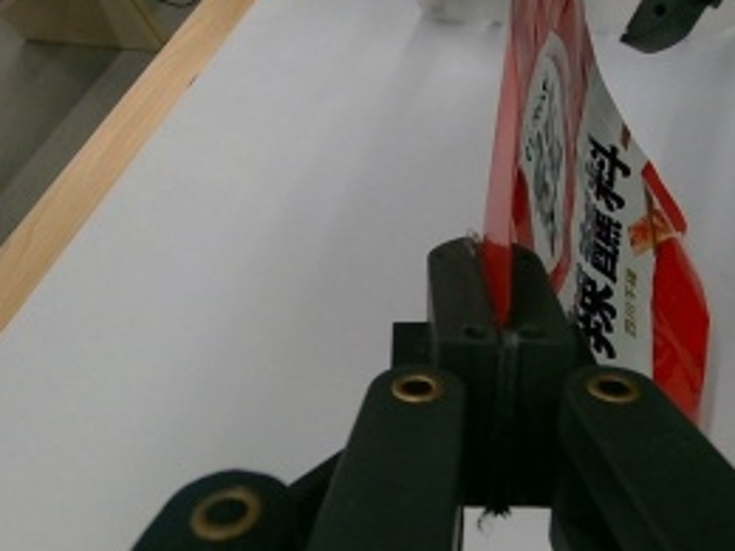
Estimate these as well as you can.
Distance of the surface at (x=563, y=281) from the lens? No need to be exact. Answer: About 16 centimeters.
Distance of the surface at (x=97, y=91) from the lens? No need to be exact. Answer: About 165 centimeters.
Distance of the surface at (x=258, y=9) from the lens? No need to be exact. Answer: About 51 centimeters.
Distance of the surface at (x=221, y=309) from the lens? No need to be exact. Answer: About 36 centimeters.
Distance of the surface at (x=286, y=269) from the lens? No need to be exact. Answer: About 36 centimeters.
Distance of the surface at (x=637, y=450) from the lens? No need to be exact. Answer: About 6 centimeters.
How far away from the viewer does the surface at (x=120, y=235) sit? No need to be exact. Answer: About 41 centimeters.
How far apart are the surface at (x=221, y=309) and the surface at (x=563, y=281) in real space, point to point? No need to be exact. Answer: About 24 centimeters.
